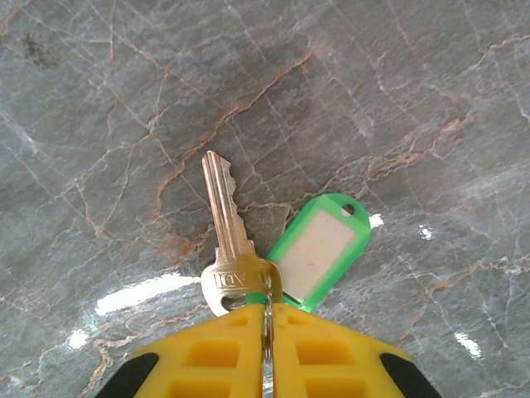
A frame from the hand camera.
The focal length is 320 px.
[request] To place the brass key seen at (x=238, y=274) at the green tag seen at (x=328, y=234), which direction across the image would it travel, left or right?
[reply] right
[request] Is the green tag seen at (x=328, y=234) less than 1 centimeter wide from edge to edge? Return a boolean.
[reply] false
